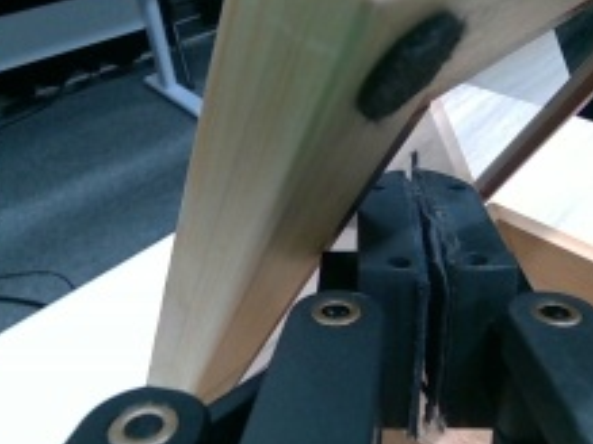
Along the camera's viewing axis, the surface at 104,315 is 0.4 m out.
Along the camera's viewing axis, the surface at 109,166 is 1.8 m out.
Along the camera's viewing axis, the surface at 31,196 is 1.7 m out.
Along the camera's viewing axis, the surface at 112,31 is 1.9 m out.
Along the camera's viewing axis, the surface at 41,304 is 1.3 m out.
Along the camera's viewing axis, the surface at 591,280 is 0.3 m out.
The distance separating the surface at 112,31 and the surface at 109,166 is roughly 0.5 m.
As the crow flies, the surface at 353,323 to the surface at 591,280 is 0.3 m.
